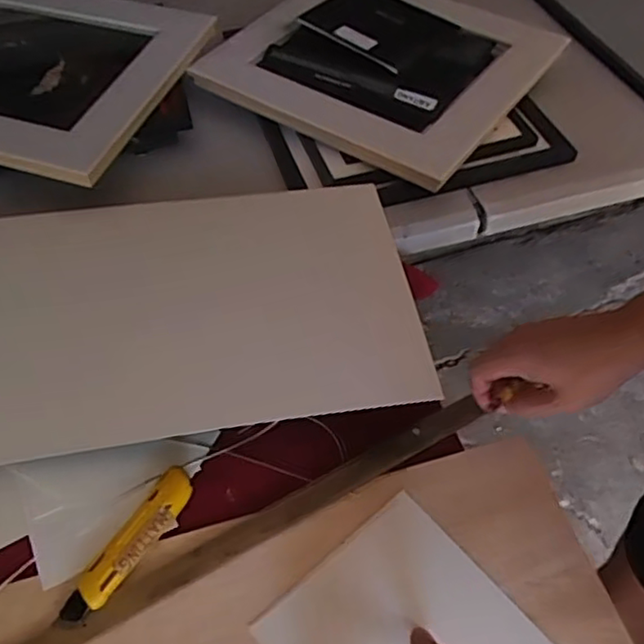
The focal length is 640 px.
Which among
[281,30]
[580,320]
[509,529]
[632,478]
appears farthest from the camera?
[632,478]

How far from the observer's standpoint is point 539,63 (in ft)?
3.043

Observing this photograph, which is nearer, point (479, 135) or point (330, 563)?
point (330, 563)

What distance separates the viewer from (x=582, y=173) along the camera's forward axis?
0.850 metres

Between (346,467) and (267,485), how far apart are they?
0.074m

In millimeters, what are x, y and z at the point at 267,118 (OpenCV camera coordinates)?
(-74, -274, 868)

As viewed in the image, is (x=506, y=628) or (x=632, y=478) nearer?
(x=506, y=628)

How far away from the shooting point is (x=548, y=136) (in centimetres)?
87.0

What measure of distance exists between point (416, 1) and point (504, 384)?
2.443 feet

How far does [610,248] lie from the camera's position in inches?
67.91

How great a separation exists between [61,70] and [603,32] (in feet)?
3.238

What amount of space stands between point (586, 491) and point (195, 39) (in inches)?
44.41

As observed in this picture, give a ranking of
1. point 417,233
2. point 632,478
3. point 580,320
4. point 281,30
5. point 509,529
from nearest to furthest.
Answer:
1. point 580,320
2. point 509,529
3. point 417,233
4. point 281,30
5. point 632,478

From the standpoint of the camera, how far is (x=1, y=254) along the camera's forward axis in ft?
2.670

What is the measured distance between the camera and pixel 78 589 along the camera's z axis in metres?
0.515

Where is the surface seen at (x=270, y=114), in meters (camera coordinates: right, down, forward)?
(-0.069, -0.278, 0.865)

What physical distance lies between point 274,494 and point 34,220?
47.1 cm

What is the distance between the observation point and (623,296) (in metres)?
1.679

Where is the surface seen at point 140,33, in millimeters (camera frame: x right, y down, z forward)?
(-269, -427, 945)

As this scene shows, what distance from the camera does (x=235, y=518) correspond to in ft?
1.847

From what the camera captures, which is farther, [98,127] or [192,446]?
[98,127]

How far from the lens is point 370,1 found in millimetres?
1012

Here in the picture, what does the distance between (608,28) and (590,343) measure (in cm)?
101.6
